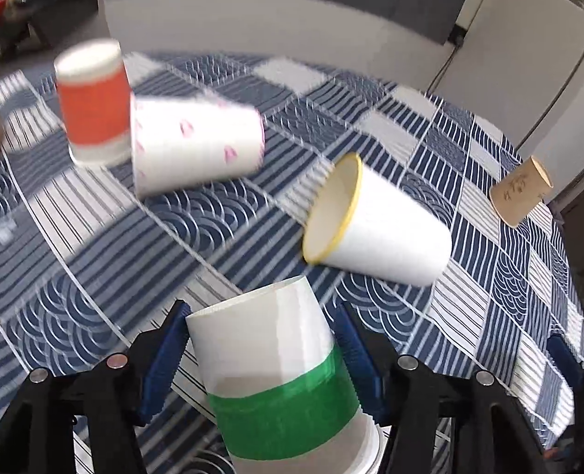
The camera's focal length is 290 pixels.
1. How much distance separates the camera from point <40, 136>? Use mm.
Roughly 192 mm from the viewpoint.
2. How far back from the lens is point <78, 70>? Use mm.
The depth is 128 mm.
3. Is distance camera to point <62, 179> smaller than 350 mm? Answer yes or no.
Yes.
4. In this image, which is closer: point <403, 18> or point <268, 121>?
Point <268, 121>.
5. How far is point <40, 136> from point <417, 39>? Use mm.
1084 mm or so.
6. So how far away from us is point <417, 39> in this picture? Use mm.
It's 756 mm away.
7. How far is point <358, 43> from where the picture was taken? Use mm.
778 mm or so.
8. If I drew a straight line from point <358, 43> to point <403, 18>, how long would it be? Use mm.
About 193 mm, straight-line.
